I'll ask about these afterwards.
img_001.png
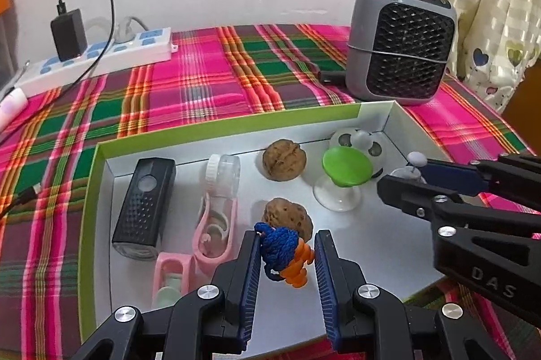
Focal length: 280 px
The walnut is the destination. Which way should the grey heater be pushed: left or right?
left
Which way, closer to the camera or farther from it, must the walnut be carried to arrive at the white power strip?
farther
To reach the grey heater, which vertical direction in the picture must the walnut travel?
up
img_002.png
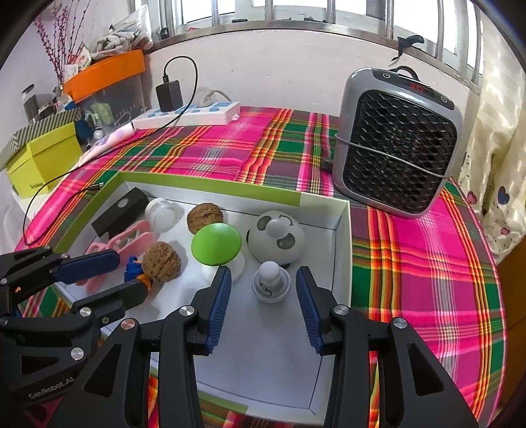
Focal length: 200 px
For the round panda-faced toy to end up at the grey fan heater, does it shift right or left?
right
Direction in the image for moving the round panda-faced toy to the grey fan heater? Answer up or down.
up
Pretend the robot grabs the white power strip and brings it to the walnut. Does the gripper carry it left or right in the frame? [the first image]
right
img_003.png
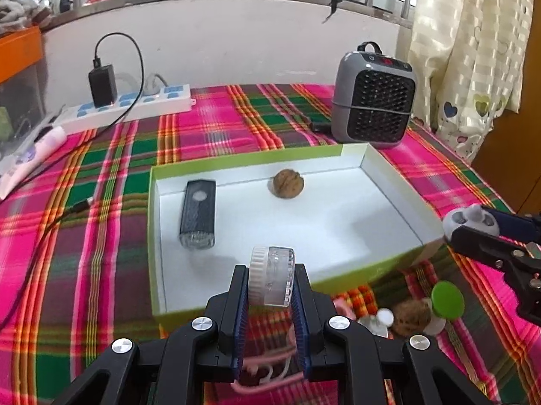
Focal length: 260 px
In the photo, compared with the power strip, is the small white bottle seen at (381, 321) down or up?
down
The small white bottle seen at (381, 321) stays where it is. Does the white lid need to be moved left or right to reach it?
right
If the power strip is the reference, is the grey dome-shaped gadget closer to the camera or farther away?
closer
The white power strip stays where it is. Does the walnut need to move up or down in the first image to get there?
up
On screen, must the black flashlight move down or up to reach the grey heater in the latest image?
up
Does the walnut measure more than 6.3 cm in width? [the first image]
no
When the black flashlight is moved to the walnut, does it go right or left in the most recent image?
right
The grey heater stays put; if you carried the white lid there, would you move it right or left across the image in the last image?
right
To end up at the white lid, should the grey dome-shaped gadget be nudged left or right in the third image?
left
